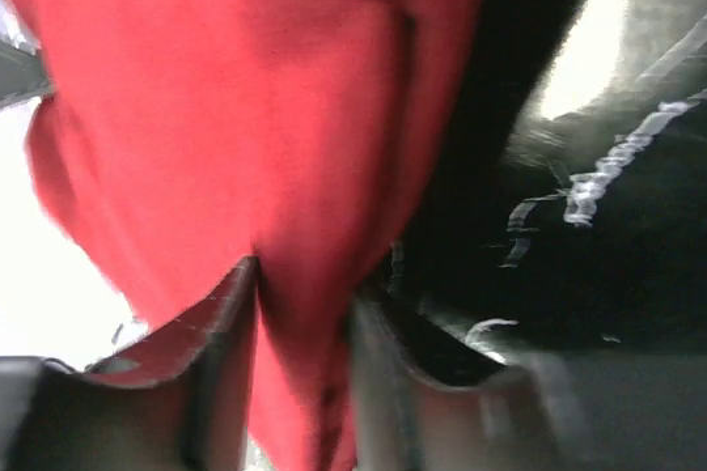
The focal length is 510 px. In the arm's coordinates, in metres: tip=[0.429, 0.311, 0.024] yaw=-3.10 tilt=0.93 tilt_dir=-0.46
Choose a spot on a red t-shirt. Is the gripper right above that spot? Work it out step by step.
Red t-shirt: pixel (254, 42)
Spot straight below the gripper: (335, 251)
Offset right in the picture ≈ -0.001 m
Offset up in the picture ≈ 0.065 m
Picture right, in the arm's axes = (cos(yaw), sin(yaw)) = (cos(-3.10), sin(-3.10)) = (-0.999, -0.042)
Picture up, in the arm's axes = (-sin(yaw), cos(yaw)) = (0.042, -0.999)
Move = offset right × picture right + offset up × picture up = -0.001 × (-0.999, -0.042) + 0.065 × (0.042, -0.999) = (0.004, -0.065) m
Goal = tip + move = (0.429, 0.311) + (0.004, -0.065) = (0.433, 0.246) m
Distance to move = √(0.004² + (-0.065)²) = 0.065 m
Lined up (within 0.02 m)? 0.065 ≥ 0.02, so no
